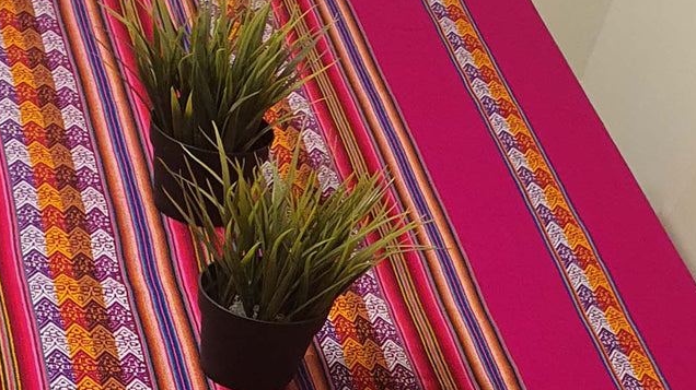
What's the distance from my viewpoint to the second green plant at [211, 85] (feet)? Answer: 5.5ft
Report the point-to-point distance between the black plastic pot at [248, 344] and the second green plant at [211, 85]. Give it in feet. Answer: 0.8ft
Please tell me the depth of the black plastic pot at [248, 344] as seen from the camera. Give it in feet. Answer: 5.0ft
Estimate the camera's range to the artificial potted plant at [278, 263]. Give it in feet. Answer: 4.9ft
